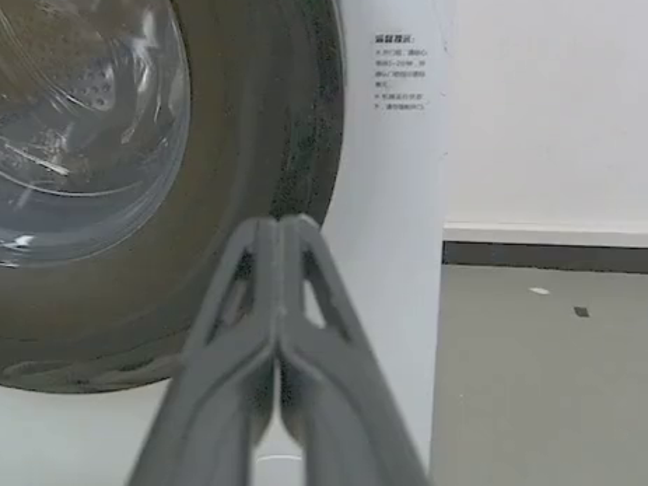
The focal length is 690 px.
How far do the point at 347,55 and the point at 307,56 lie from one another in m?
0.046

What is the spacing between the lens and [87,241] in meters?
0.509

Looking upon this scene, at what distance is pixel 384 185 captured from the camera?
0.436 meters

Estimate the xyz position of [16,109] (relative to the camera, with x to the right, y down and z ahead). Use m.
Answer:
(-0.231, -0.100, 0.493)

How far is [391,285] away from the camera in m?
0.475

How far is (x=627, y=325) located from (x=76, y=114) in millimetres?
756

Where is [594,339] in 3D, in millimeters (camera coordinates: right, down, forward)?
(343, 122, 909)

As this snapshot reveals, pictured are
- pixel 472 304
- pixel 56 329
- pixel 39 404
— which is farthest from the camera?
pixel 472 304

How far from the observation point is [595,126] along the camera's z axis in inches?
35.88

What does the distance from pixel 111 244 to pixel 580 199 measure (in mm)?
696

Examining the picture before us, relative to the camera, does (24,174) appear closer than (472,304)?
Yes

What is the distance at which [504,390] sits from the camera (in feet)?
2.751

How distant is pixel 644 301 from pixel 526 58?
1.226 feet

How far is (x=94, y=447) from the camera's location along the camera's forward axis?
23.78 inches

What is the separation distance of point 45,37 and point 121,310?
0.200 m

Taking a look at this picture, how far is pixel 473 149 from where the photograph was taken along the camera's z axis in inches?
37.12

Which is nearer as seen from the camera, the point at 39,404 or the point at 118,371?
the point at 118,371

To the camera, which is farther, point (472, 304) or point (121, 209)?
point (472, 304)

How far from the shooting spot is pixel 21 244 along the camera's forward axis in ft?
1.708

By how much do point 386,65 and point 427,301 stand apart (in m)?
0.170

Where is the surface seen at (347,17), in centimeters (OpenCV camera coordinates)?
(1.4, -12.8, 38.3)

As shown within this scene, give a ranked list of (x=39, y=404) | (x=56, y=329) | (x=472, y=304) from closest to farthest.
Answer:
(x=56, y=329)
(x=39, y=404)
(x=472, y=304)

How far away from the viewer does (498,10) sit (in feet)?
2.777
